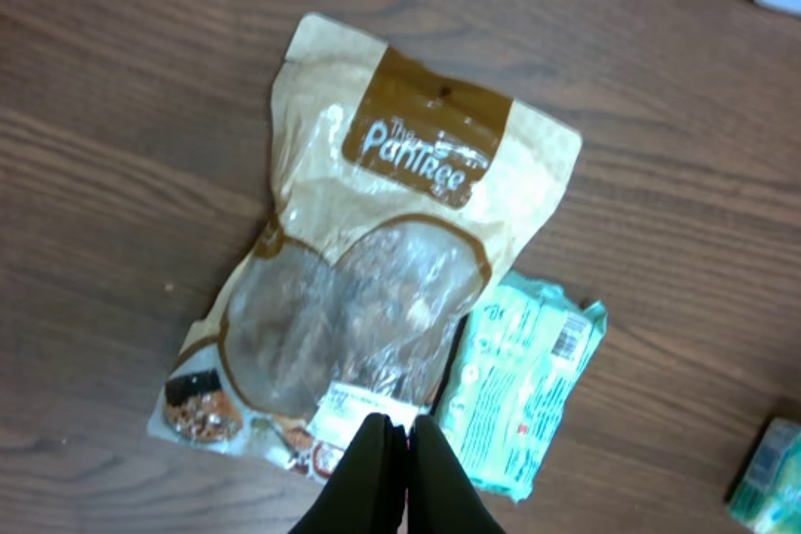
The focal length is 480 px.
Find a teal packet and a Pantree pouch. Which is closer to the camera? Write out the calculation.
Teal packet: pixel (531, 338), depth ≈ 26.7 cm
Pantree pouch: pixel (422, 165), depth ≈ 23.3 cm
Comparison: 23.3 < 26.7
Closer: Pantree pouch
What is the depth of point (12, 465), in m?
0.258
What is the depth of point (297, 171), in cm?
22.2
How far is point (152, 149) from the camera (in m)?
0.239
